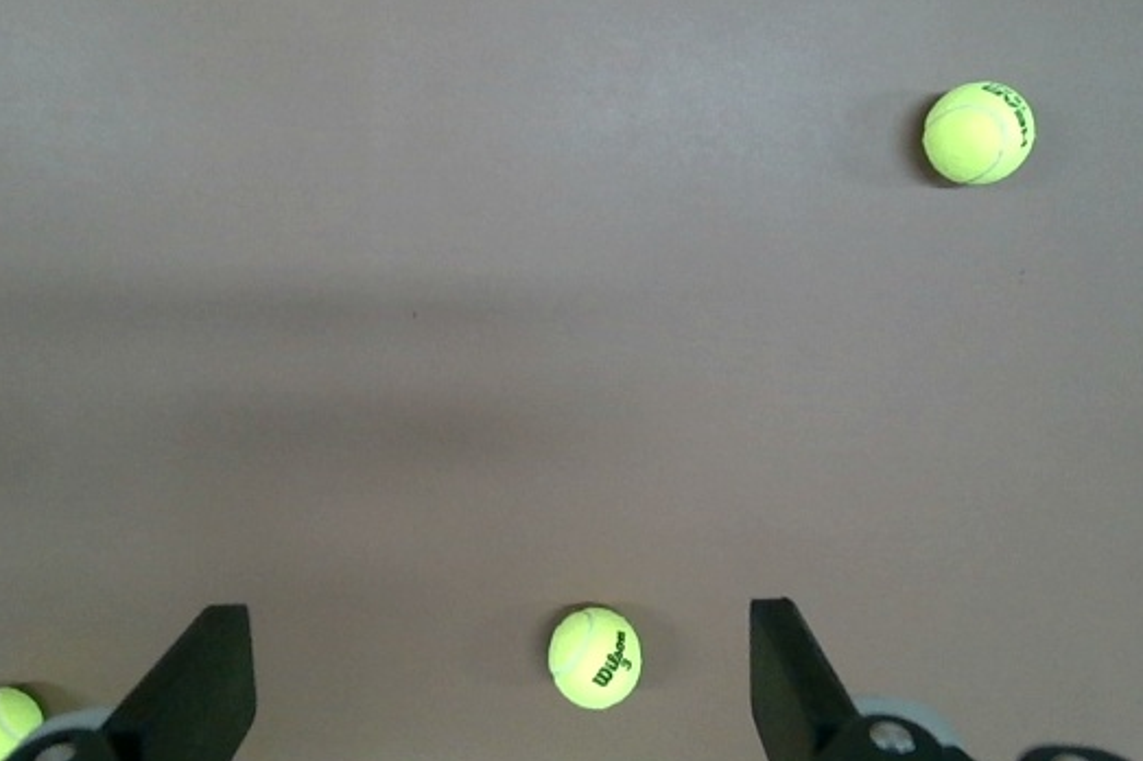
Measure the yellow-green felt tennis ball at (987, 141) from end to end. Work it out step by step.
True size ≈ 6.5 cm
Edge pixels: (943, 97), (1015, 169)
Size in pixels = √((1015 - 943)² + (169 - 97)²) = 102 px
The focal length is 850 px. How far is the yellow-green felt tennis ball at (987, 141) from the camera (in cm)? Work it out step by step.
Distance from the camera = focal length · true size / size in pixels = 850 · 6.5 / 102 = 54.2 cm
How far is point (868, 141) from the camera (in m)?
0.587
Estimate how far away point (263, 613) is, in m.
0.649
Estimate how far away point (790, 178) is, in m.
0.592
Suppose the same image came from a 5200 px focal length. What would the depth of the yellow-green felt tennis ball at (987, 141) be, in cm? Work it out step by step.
Distance from the camera = focal length · true size / size in pixels = 5200 · 6.5 / 102 = 331.4 cm
